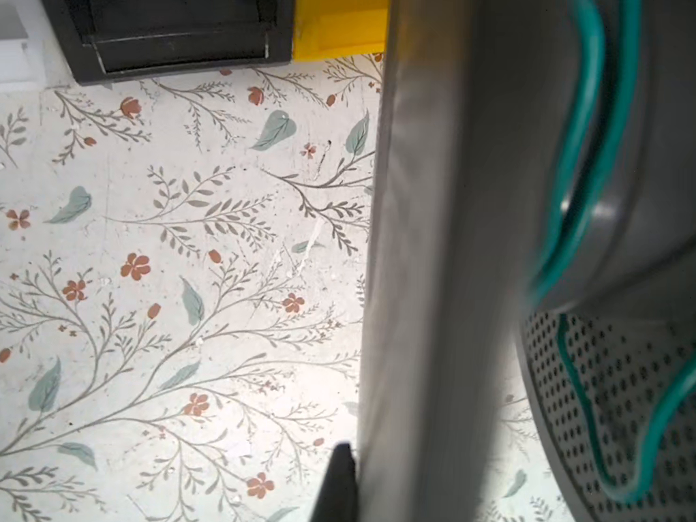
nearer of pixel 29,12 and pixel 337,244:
Pixel 29,12.
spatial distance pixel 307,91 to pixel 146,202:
12.6 cm.
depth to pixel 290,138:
31.5 cm.
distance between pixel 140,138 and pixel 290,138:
9.4 cm.
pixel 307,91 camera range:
31.4 cm.
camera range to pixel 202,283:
31.4 cm.
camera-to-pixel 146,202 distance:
29.6 cm.
